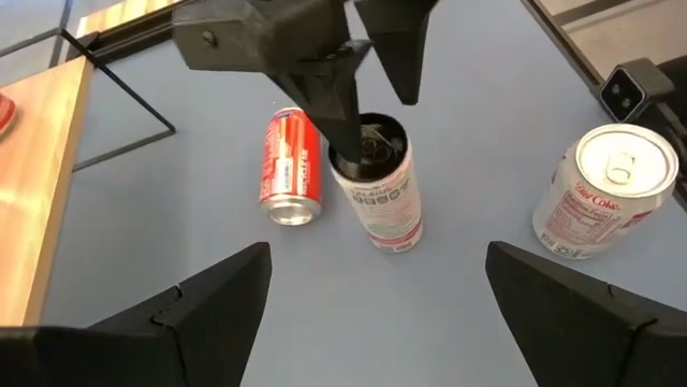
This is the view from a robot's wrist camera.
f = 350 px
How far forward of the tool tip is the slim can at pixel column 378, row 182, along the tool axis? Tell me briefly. 0.106 meters in the pointing direction.
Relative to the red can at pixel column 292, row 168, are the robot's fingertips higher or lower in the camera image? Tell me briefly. In the camera image, the robot's fingertips appear lower than the red can at pixel column 292, row 168.
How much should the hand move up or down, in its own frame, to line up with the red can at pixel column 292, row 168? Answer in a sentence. Move the gripper 0.038 meters down.
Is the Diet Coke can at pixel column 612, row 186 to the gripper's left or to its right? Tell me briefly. The Diet Coke can at pixel column 612, row 186? right.
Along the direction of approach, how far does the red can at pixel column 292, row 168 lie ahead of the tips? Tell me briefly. 0.242 meters in the pointing direction.
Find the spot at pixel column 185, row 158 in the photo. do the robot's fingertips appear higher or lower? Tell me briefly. In the photo, the robot's fingertips appear lower than the spot at pixel column 185, row 158.
